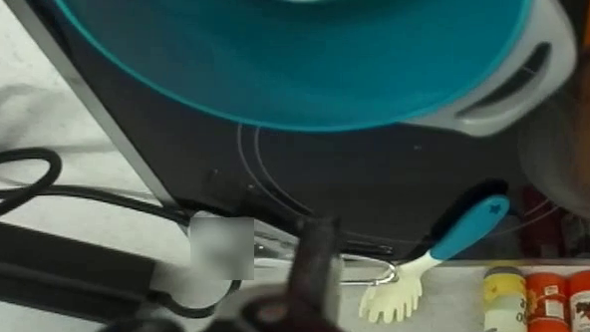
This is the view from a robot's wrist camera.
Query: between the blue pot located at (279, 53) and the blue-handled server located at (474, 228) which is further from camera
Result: the blue-handled server
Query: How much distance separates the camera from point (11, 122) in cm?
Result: 39.2 centimeters
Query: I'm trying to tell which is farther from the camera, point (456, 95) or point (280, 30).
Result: point (280, 30)
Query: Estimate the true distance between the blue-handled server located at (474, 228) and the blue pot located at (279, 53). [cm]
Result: 20.9 centimeters
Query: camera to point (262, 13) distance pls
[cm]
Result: 23.2 centimeters
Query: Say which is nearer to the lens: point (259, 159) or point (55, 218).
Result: point (259, 159)
